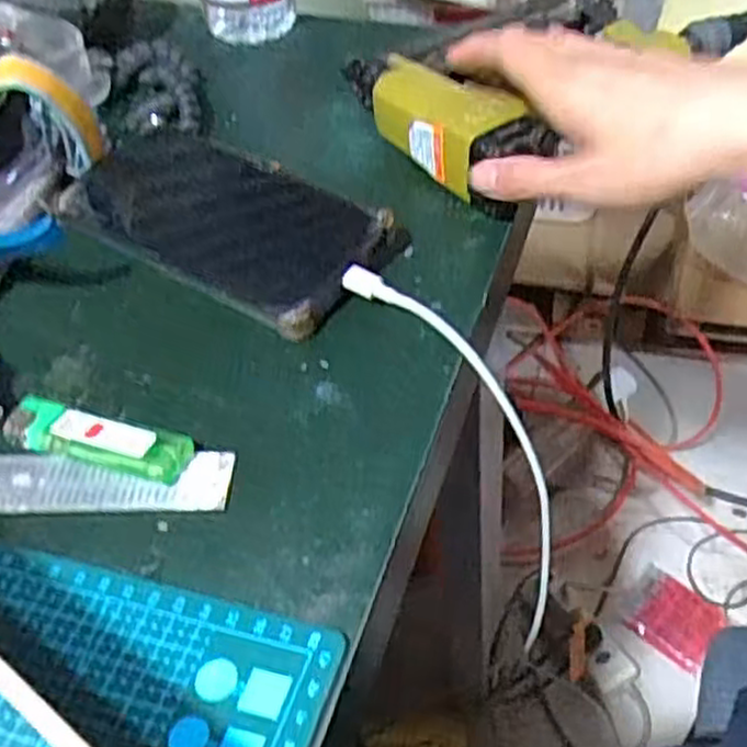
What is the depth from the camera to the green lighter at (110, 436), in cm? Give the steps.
Edge pixels: (6, 419), (188, 465)
True size parallel to the image plane ≈ 7.5 cm
Size in pixels = √((188 - 6)² + (465 - 419)²) = 188 px
Focal length ≈ 830 px
Distance from the camera = focal length × true size / size in pixels = 830 × 7.5 / 188 = 33.1 cm
